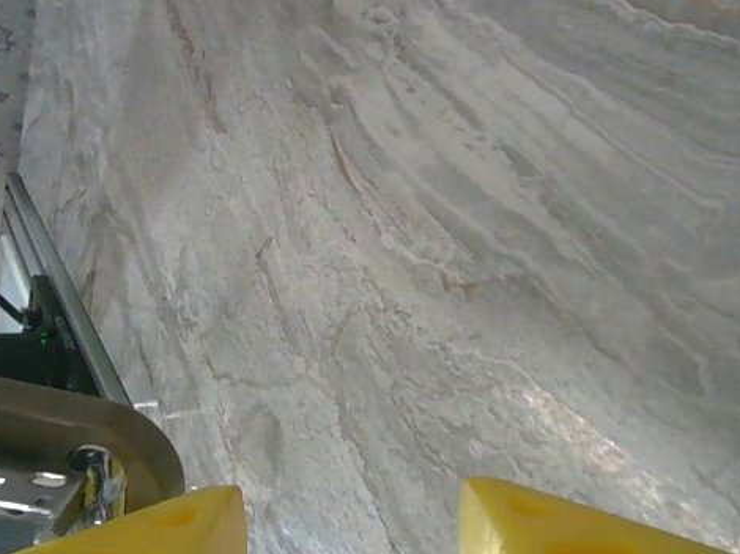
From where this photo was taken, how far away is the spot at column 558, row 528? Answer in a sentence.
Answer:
The camera is separated from the spot at column 558, row 528 by 7.4 centimeters.
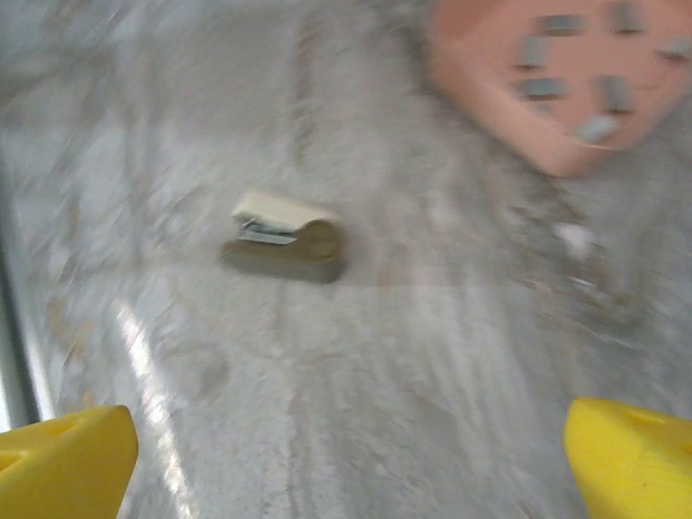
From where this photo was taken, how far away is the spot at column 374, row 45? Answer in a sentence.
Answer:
The camera is separated from the spot at column 374, row 45 by 29.3 centimeters.
